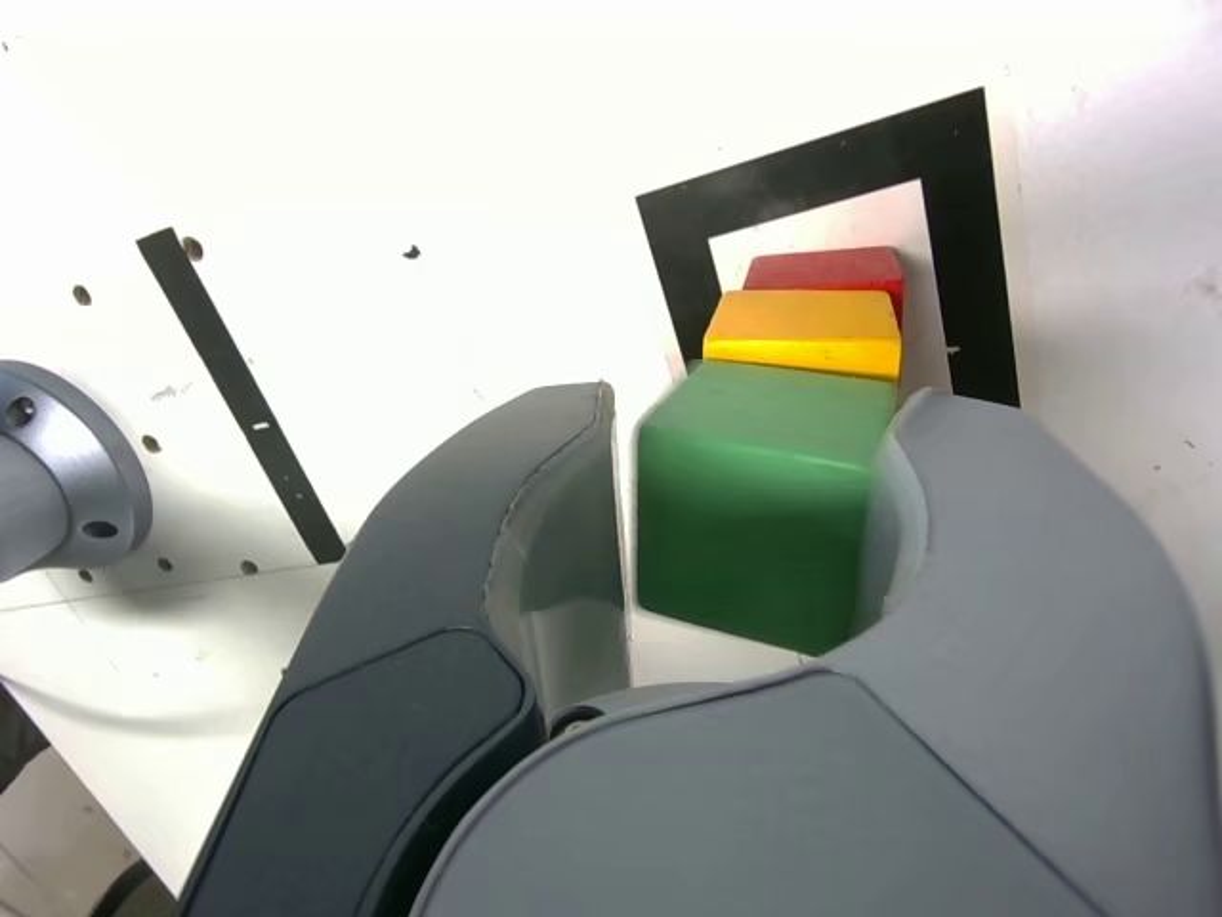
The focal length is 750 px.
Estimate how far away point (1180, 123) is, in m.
0.19
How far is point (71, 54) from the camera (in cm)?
25.3
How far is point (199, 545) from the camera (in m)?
0.35
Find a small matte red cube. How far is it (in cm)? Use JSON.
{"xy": [850, 268], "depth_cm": 19.8}
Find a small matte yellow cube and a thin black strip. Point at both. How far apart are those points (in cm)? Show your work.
Small matte yellow cube: at (799, 329), depth ≈ 16.3 cm
Thin black strip: at (163, 253), depth ≈ 28.0 cm
Difference across the image ≈ 21.6 cm
Depth difference = 28.0 - 16.3 = 11.7 cm
Total distance = sqrt(difference across the image^2 + depth difference^2) = sqrt(21.6^2 + 11.7^2) = 24.6 cm
